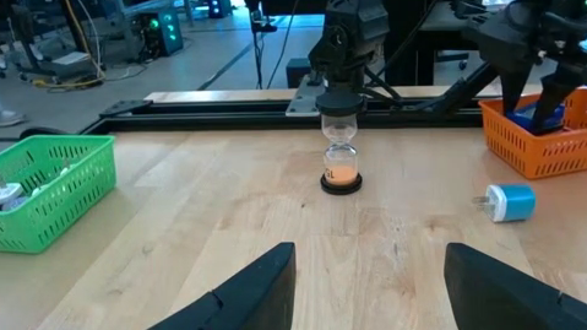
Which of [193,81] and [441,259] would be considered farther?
[193,81]

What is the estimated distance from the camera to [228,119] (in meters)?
0.590

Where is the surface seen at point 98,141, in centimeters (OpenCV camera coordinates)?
(-21.7, -2.5, 47.0)

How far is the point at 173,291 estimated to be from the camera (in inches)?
12.62

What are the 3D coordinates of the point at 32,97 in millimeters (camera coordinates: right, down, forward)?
(-2157, -553, 3544)

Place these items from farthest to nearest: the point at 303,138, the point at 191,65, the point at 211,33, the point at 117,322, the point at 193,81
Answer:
the point at 211,33 > the point at 191,65 > the point at 193,81 > the point at 303,138 > the point at 117,322

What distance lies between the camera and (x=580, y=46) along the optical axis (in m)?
0.343

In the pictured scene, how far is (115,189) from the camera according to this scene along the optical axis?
477 mm

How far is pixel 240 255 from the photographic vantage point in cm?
34.8

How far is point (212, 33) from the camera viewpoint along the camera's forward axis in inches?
199.51

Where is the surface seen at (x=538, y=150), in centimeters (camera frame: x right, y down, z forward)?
(24.3, -1.5, 37.2)

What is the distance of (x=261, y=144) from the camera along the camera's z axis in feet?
1.776

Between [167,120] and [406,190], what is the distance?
0.377 meters

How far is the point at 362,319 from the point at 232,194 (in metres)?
0.215

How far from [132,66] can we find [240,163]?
393.3cm

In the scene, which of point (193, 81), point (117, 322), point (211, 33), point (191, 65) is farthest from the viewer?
point (211, 33)

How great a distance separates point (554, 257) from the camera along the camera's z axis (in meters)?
0.298

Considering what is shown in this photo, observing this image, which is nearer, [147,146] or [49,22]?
[147,146]

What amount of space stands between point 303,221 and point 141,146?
0.301 metres

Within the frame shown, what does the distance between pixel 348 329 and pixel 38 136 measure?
42.1 cm

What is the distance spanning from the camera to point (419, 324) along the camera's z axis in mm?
261

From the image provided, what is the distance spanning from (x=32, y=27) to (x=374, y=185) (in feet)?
14.102

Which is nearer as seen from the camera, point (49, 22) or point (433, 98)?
point (433, 98)
